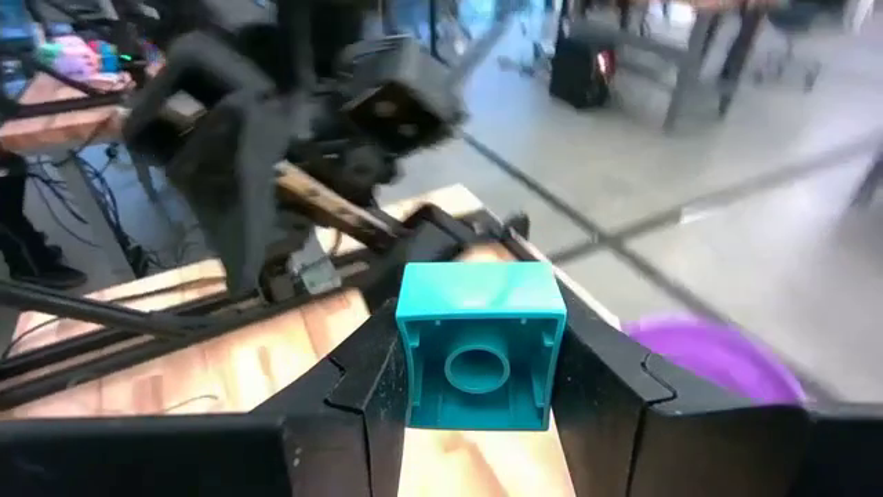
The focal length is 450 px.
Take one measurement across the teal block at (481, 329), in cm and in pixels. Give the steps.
True size: about 3.7 cm
Edges: (481, 262), (481, 430)
Size in pixels = 430 - 262 = 168 px
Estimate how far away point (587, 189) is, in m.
2.801
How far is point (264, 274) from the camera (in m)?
0.631
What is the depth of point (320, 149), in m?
0.230
